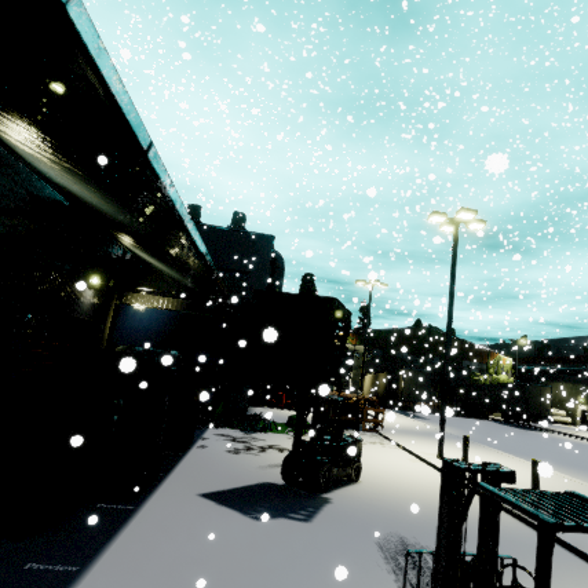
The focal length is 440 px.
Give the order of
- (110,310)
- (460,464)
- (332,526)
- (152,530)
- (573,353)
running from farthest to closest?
(573,353)
(110,310)
(332,526)
(152,530)
(460,464)

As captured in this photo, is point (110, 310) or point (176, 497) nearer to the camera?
point (176, 497)

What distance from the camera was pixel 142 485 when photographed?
377 inches

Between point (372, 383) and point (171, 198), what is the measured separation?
44242 millimetres

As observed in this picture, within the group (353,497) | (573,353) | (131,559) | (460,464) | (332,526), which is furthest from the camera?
(573,353)

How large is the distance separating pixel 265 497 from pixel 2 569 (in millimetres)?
5150

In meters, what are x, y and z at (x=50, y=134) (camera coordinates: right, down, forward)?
(-4.03, -2.70, 7.91)

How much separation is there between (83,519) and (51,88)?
6.72 m

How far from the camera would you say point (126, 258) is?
24248mm

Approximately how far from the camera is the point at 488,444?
987 inches

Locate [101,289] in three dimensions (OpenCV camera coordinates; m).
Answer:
(-8.96, -0.22, 22.20)

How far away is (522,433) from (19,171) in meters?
37.4

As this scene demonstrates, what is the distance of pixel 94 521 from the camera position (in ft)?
19.6

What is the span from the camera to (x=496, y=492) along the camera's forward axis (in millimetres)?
3091

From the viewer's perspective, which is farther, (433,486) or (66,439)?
(433,486)

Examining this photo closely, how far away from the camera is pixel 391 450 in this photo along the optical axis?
18326 millimetres

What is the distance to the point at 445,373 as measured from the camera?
17.1 metres

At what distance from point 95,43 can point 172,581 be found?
6.29m

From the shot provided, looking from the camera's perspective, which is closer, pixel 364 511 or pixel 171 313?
pixel 364 511

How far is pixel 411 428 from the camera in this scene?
26.2m

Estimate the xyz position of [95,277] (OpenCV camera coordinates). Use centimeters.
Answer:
(-874, -77, 2106)

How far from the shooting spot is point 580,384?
51.0 metres

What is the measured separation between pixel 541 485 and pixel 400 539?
8.22m
